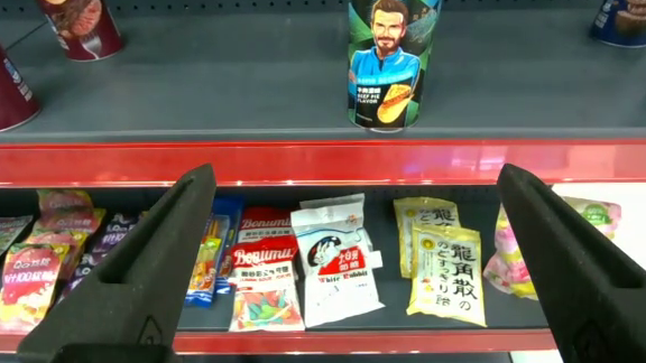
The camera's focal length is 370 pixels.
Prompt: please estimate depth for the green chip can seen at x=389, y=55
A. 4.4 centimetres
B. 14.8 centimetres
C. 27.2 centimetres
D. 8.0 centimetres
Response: C

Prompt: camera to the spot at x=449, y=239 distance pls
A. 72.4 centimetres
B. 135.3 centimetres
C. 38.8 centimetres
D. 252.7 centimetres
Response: A

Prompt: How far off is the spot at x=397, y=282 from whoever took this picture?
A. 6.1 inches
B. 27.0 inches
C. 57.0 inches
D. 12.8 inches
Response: B

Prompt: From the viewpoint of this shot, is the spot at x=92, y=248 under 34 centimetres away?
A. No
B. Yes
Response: A

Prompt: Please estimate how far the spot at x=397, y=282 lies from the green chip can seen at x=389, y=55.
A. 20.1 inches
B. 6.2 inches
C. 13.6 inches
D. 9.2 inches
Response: A

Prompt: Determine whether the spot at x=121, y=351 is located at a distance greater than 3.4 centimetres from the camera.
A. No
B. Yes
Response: B

